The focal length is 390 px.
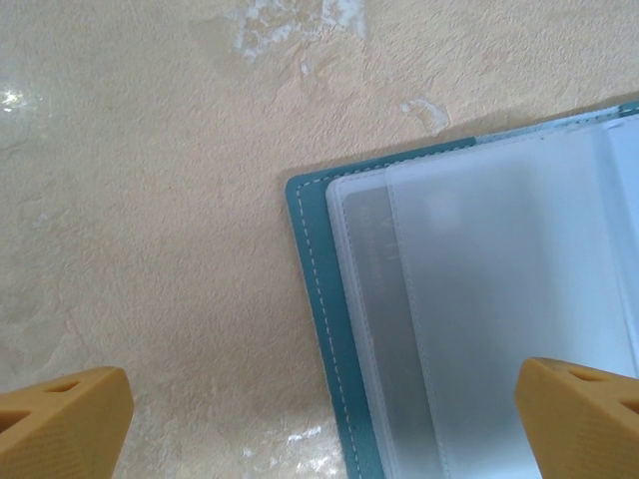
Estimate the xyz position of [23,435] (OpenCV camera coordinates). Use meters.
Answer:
(-0.049, 0.034, 0.065)

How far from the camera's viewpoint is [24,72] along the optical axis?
0.123 m

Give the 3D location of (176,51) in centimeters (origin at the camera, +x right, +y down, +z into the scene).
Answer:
(-4.4, -5.9, 12.2)

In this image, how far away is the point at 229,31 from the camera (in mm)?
121

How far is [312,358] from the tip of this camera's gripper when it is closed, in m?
0.026

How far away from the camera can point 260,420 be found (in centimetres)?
12.0

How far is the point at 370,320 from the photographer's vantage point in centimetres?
11.5

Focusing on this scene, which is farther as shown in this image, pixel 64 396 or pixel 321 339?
pixel 321 339

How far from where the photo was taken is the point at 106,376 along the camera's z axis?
0.287 ft

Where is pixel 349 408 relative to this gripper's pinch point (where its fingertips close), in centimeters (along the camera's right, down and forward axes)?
(0.9, 1.7, 2.1)

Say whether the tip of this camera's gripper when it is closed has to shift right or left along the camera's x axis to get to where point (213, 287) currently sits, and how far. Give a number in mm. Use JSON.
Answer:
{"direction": "left", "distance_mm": 33}

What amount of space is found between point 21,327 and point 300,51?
4.89 inches

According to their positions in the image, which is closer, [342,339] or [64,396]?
[64,396]

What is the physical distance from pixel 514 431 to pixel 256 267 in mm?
91

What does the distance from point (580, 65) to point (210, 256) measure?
0.129 m

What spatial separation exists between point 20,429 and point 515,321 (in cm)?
11.9

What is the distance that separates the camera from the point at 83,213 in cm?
12.2

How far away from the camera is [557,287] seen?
0.113 m

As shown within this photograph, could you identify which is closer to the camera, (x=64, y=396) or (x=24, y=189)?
(x=64, y=396)

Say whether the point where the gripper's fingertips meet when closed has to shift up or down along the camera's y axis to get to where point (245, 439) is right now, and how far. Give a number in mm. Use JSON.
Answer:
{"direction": "down", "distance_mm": 29}

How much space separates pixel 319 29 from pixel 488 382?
119 millimetres

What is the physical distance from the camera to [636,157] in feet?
0.367

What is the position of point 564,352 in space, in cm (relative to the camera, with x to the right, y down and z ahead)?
(7.3, 3.4, 11.4)

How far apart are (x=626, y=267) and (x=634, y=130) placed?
40 mm

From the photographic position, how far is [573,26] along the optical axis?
0.119 m
